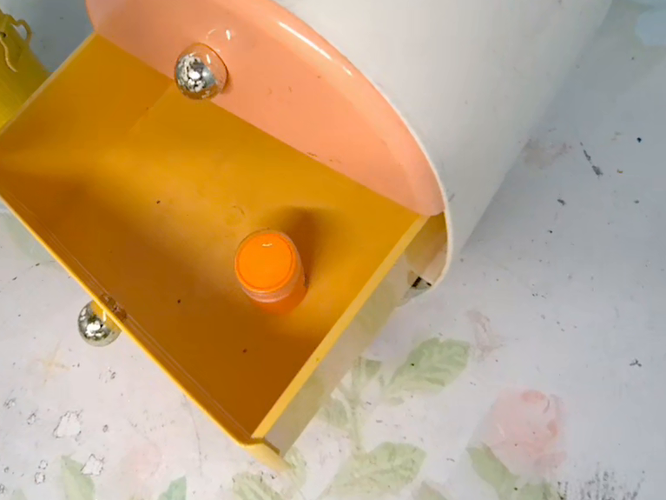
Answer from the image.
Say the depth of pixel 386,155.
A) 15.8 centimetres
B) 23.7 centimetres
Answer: B
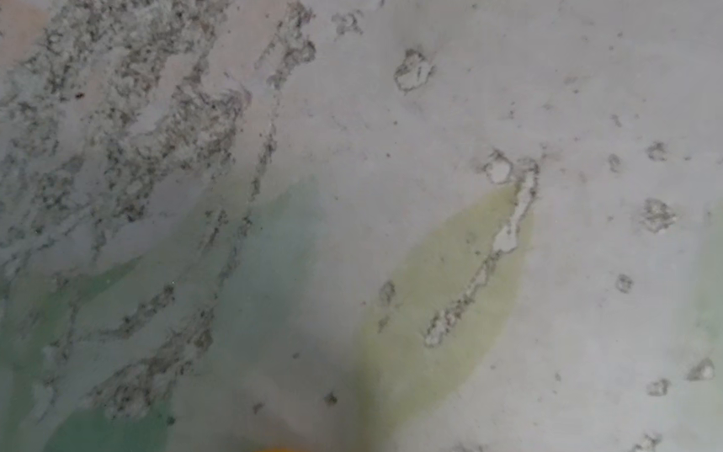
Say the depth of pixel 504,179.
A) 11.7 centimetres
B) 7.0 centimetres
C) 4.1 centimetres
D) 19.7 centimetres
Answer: A
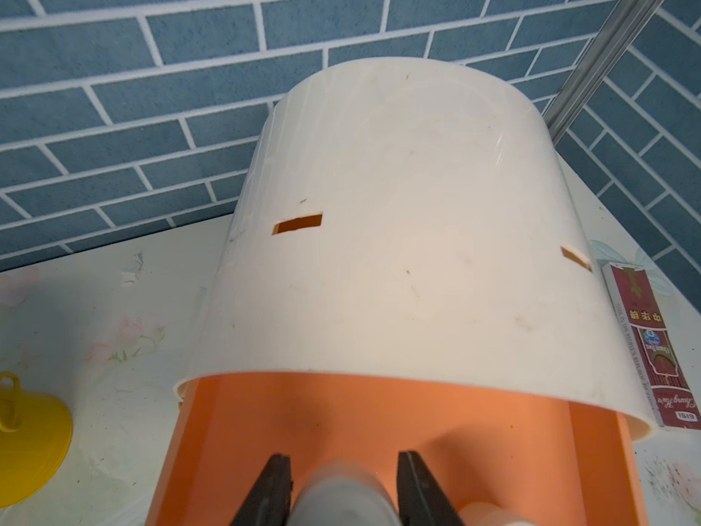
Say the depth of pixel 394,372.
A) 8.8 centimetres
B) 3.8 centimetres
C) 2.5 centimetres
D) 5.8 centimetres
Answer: A
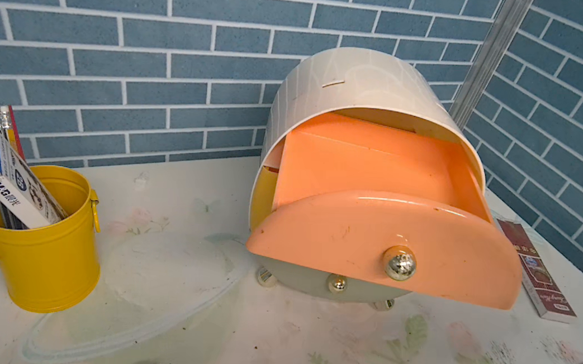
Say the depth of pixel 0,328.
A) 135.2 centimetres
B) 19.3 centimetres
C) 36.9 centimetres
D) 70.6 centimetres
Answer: C
